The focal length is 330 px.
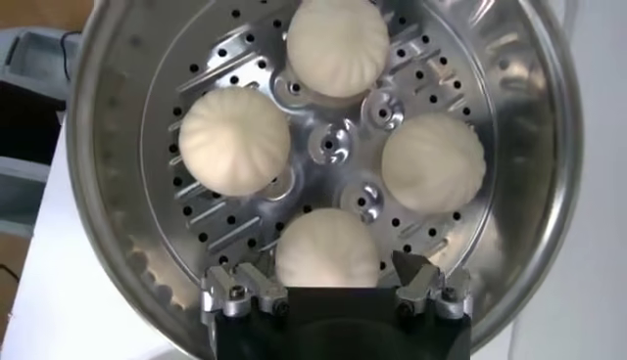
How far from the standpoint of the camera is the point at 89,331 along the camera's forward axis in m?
0.369

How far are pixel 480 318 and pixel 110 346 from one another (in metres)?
0.395

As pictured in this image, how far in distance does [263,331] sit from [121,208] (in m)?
0.125

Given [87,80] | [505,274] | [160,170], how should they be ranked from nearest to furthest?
[87,80] → [505,274] → [160,170]

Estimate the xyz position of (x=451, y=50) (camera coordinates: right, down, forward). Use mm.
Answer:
(109, -109, 263)

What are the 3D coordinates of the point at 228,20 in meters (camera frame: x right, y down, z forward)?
(-0.069, -0.129, 0.254)

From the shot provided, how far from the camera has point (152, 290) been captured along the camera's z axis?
178 mm

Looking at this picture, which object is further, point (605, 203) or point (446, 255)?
point (605, 203)

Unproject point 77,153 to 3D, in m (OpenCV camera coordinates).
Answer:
(-0.127, -0.016, 0.171)

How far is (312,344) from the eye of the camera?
0.411 ft

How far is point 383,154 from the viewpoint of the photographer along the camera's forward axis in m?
0.248

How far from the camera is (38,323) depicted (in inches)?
14.39

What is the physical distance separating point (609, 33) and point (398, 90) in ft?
1.291

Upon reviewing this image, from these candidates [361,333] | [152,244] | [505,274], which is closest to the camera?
[361,333]

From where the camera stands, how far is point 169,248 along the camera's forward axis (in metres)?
0.239

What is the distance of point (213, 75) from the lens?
25.2cm

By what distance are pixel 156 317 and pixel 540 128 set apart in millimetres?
256

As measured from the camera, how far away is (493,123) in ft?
0.842

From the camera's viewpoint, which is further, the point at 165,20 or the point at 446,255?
the point at 446,255

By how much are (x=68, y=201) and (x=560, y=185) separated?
1.553ft

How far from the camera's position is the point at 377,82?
0.861ft

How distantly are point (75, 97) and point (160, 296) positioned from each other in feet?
0.385

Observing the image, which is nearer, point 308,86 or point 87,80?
point 87,80
